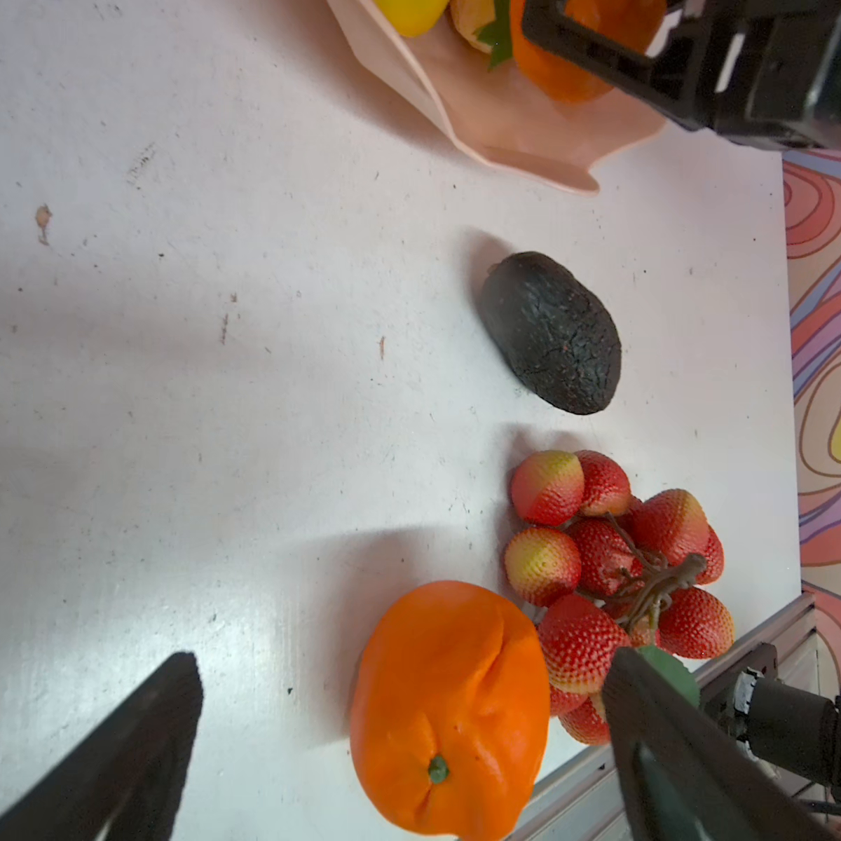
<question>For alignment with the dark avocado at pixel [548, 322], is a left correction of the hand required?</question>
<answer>no</answer>
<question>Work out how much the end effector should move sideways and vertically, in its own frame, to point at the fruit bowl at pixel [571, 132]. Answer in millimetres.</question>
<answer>right 93 millimetres / up 100 millimetres</answer>
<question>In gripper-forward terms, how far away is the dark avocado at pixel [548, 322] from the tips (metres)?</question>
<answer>approximately 0.158 metres</answer>
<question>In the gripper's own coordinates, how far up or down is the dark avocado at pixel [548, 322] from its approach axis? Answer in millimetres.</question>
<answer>up 23 millimetres</answer>
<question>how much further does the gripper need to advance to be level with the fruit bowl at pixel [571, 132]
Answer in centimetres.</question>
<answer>approximately 21.1 centimetres</answer>
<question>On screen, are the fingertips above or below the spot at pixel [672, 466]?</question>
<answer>below</answer>
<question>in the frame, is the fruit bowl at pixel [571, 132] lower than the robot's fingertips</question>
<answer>no</answer>
